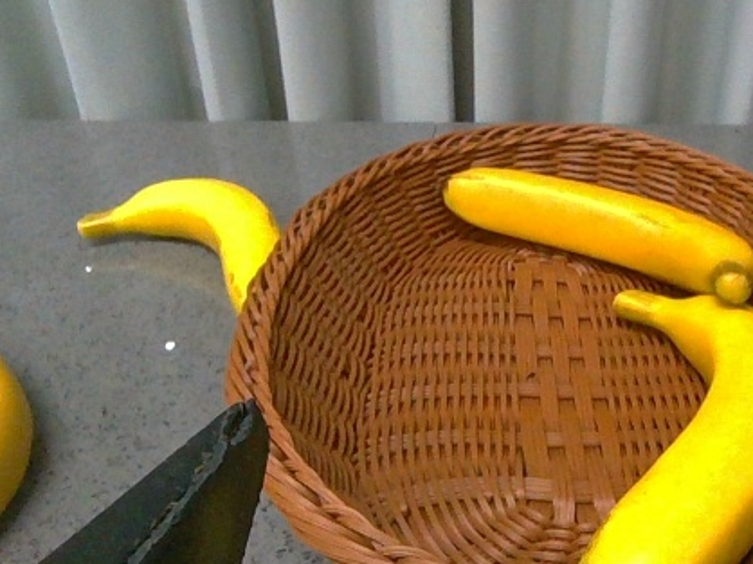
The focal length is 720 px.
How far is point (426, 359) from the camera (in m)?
0.334
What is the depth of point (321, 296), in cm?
32.6
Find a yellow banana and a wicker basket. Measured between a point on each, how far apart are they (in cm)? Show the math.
Yellow banana: pixel (662, 240), depth: about 36.1 cm
Wicker basket: pixel (445, 375), depth: about 32.4 cm
Difference in the image plane: about 12.4 cm
Depth difference = 36.1 - 32.4 = 3.7 cm
Total distance = sqrt(difference in the image plane^2 + depth difference^2) = sqrt(12.4^2 + 3.7^2) = 12.9 cm
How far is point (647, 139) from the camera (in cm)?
41.9
